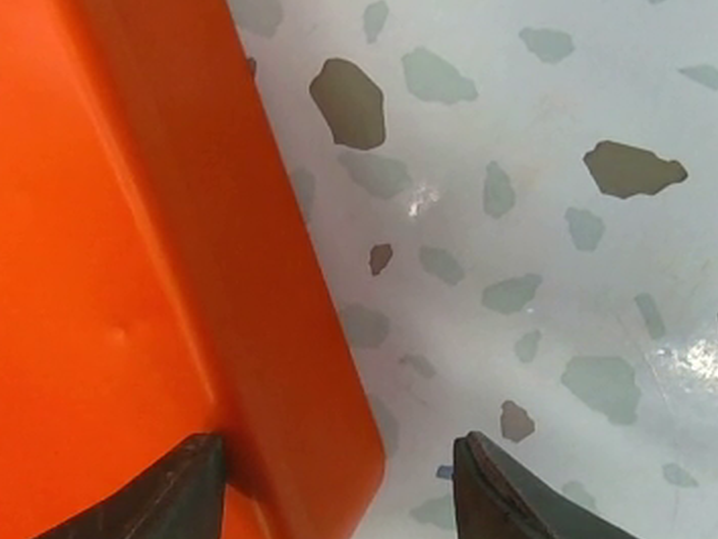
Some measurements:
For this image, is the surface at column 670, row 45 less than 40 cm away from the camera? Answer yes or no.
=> yes
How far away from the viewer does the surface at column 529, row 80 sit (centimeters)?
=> 16.8
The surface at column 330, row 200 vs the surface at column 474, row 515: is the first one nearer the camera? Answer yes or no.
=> no
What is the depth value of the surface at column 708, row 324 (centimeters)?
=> 17.1
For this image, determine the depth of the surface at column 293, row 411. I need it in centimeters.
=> 16.8
